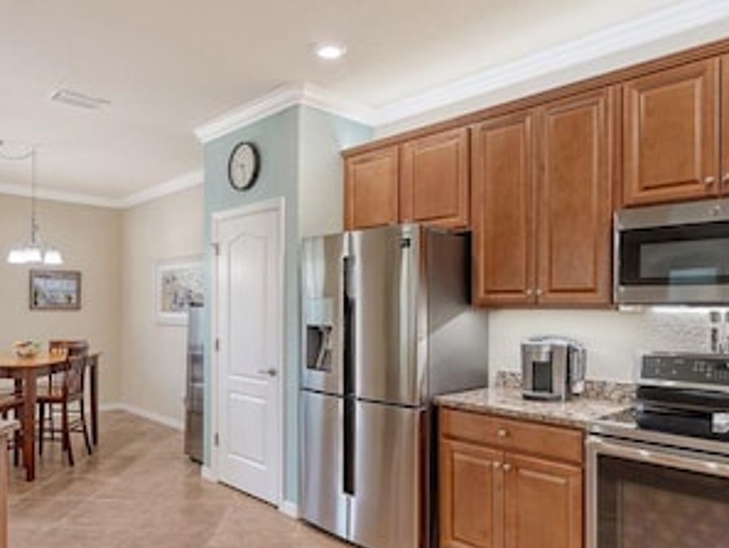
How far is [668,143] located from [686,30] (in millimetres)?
718

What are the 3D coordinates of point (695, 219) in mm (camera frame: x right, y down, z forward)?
(1257, -202, 2430)

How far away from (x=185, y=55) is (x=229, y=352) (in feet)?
6.54

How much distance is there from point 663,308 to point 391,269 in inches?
47.4

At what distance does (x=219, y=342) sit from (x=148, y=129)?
1713mm

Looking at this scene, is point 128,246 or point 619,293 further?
point 128,246

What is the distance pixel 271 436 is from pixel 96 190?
4227mm

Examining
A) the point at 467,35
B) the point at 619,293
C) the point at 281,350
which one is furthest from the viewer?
the point at 281,350

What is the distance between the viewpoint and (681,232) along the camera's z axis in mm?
2462

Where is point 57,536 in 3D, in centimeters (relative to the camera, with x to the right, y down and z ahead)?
(-175, 149, 310)

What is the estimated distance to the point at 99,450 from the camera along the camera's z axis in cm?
504

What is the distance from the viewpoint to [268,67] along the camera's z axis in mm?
3341

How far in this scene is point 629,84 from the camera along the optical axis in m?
2.64

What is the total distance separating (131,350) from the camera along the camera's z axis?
6798mm

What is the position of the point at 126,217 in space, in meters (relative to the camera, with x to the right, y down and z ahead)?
(-2.95, -0.68, 6.97)

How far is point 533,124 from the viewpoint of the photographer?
2918mm

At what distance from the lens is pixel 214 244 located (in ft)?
14.0

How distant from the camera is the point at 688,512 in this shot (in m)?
2.14

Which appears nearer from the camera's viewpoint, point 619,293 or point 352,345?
point 619,293

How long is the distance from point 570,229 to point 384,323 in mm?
978

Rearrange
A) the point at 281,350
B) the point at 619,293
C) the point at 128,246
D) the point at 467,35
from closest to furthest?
the point at 619,293 → the point at 467,35 → the point at 281,350 → the point at 128,246

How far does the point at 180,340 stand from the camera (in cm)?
607
